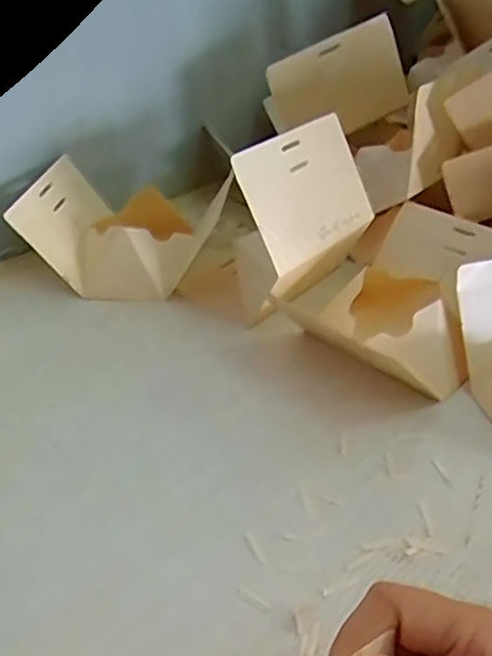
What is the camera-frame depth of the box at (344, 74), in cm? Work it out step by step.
Opposite edges: (268, 115), (399, 54)
Actual size across the view ≈ 13.7 cm
Size in the image = sqrt((399 - 268)^2 + (115 - 54)^2) = 145 px
Focal length ≈ 660 px
Distance from the camera = focal length * actual size / size in the image = 660 * 13.7 / 145 = 62.4 cm
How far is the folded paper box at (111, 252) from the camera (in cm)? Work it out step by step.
Opposite edges: (4, 217), (208, 237)
Actual size across the view ≈ 18.7 cm
Size in the image = sqrt((208 - 4)^2 + (237 - 217)^2) = 205 px
Distance from the camera = focal length * actual size / size in the image = 660 * 18.7 / 205 = 60.2 cm
